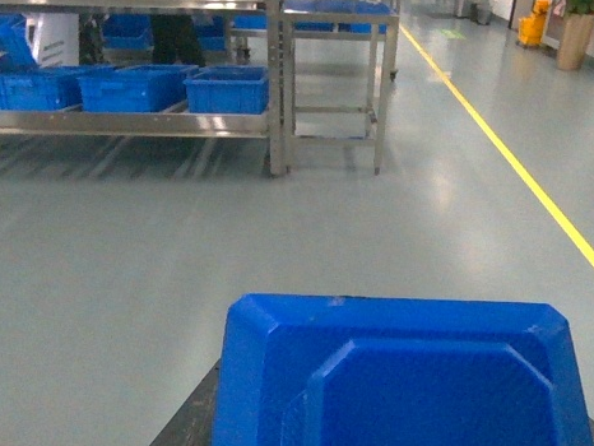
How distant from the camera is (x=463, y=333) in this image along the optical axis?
0.06m

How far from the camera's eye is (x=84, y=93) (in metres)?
2.39

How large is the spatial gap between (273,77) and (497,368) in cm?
245.3

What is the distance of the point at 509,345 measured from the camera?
2.49 inches

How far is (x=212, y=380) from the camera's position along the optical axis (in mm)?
74

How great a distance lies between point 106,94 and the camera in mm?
2392

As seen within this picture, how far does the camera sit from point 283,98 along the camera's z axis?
2.54 metres

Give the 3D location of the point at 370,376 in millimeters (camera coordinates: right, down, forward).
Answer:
(9, 18, 61)

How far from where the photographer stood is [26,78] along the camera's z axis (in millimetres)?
2379

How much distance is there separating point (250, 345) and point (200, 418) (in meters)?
0.01

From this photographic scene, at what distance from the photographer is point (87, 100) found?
240.3 centimetres

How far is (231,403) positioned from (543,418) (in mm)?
38

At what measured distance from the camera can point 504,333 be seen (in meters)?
0.06

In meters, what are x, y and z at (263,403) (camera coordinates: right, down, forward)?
(-0.004, 0.022, 0.061)

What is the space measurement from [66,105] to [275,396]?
268.5cm

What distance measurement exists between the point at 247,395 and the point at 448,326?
26 mm

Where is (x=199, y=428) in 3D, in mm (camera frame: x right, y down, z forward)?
(-13, 28, 69)
